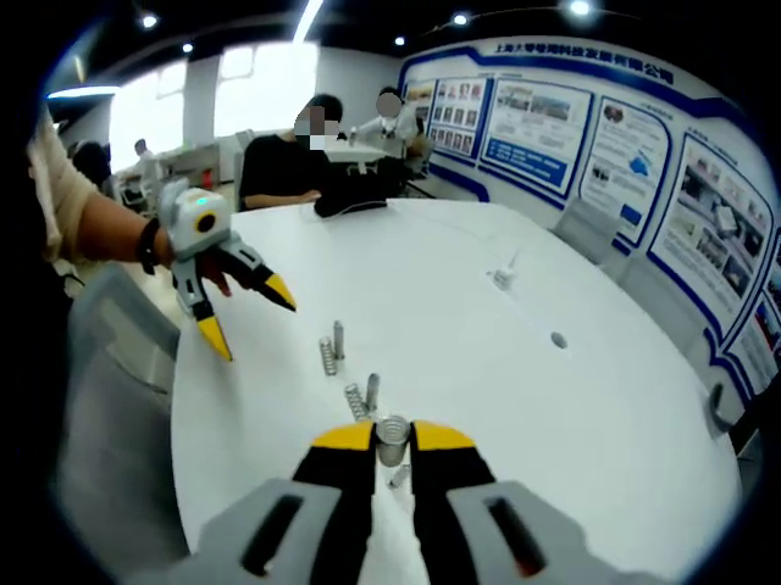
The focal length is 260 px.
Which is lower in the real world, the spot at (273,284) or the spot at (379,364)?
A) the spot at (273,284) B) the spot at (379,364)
B
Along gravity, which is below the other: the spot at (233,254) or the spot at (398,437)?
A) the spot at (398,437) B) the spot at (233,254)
B
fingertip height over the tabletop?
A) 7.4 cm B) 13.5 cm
B
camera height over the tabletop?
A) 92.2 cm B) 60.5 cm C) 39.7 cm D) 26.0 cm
D
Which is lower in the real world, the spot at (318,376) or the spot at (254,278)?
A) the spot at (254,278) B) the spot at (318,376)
B
